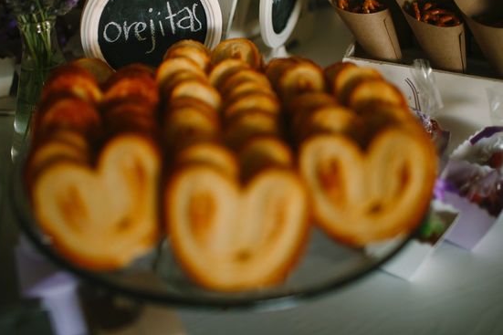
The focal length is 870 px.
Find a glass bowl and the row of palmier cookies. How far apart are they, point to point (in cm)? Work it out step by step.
Glass bowl: pixel (184, 293), depth ≈ 58.4 cm
Row of palmier cookies: pixel (234, 180), depth ≈ 58.6 cm
Offset across the image ≈ 8.3 cm
Depth offset = 58.6 - 58.4 = 0.2 cm
Straight-line distance = √(offset across the image² + depth offset²) = √(8.3² + 0.2²) = 8.3 cm
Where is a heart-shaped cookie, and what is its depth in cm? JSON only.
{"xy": [236, 225], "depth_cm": 58.9}
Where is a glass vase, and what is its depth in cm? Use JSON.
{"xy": [34, 73], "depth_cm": 83.0}
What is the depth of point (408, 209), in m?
0.612
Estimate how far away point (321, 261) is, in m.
0.606
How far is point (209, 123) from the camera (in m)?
0.637
